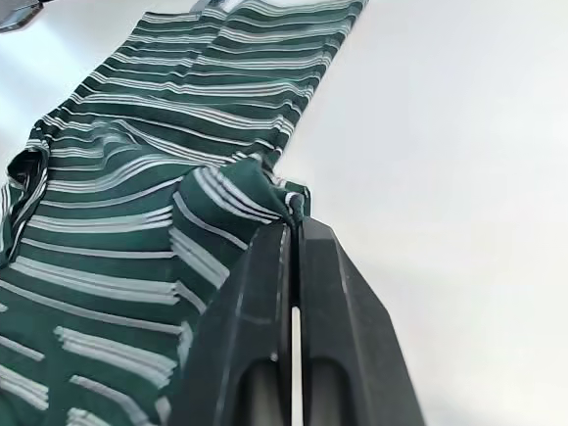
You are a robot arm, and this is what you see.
1. Compute the norm of the vector from the surface at 91,74 to the surface at 355,181.
[A] 29.4 inches
[B] 14.8 inches
[C] 58.7 inches
B
2. The surface at 388,194 and the surface at 346,305: which one is nearer to the camera?
[A] the surface at 388,194
[B] the surface at 346,305
B
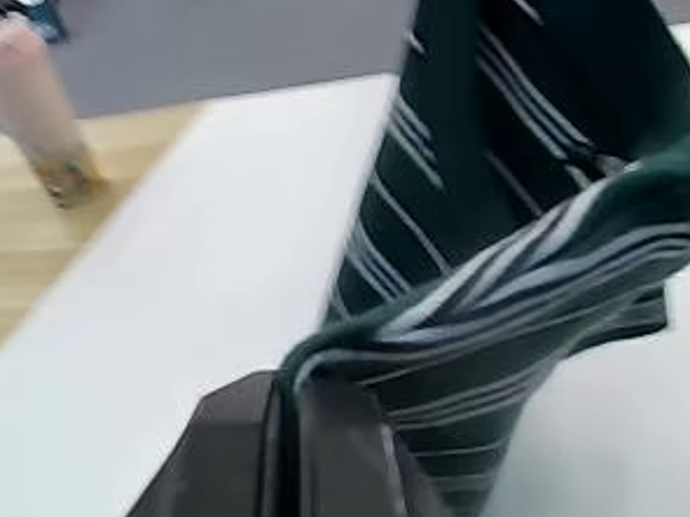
3. Compute the norm of the vector from the surface at 384,345 to the surface at 307,415.
0.9 inches
4. The surface at 307,415 and the surface at 628,286: which one is nearer to the camera?
[A] the surface at 628,286
[B] the surface at 307,415
B
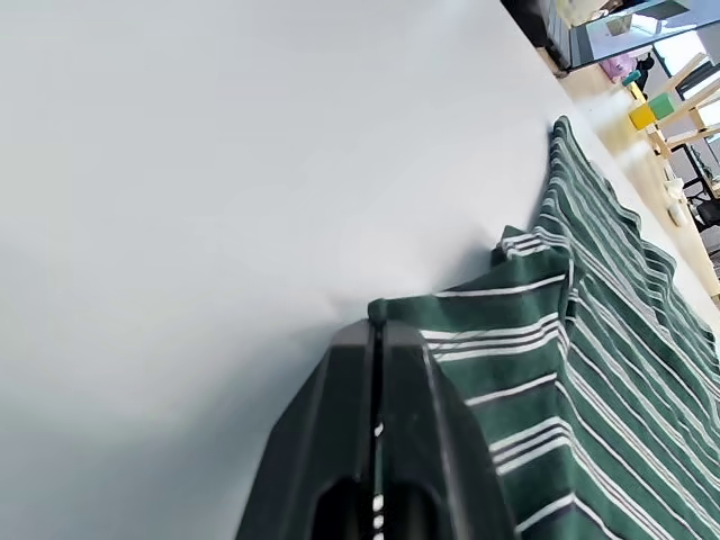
5. Compute the norm of the vector from the surface at 594,252 to the surface at 54,255.
[A] 22.0 inches
[B] 5.6 inches
[C] 43.6 inches
[D] 11.1 inches
D
6. The surface at 95,316 and the surface at 684,402: which one is nearer to the camera?
[A] the surface at 95,316
[B] the surface at 684,402
A
